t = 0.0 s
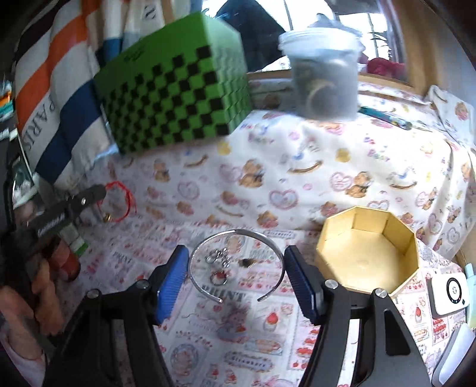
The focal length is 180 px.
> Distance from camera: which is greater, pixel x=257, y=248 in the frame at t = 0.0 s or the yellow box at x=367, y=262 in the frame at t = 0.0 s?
pixel x=257, y=248 in the frame at t = 0.0 s
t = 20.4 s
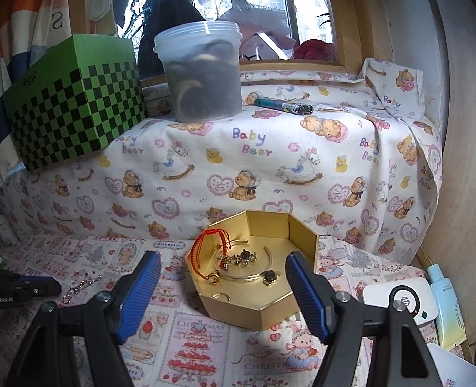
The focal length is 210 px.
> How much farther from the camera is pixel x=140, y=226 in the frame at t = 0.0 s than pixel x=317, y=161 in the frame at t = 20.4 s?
0.11 m
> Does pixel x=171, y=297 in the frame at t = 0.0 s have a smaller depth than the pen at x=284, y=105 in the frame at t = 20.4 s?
yes
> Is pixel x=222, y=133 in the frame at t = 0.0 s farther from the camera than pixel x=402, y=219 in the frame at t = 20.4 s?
no
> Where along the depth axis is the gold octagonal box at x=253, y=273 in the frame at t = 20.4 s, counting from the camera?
0.20 m
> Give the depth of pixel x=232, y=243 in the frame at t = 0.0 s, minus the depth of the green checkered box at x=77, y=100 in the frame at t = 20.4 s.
0.09 m
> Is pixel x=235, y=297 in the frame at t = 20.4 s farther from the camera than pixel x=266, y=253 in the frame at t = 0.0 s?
no
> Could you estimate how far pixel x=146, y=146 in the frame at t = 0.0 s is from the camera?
0.20 m
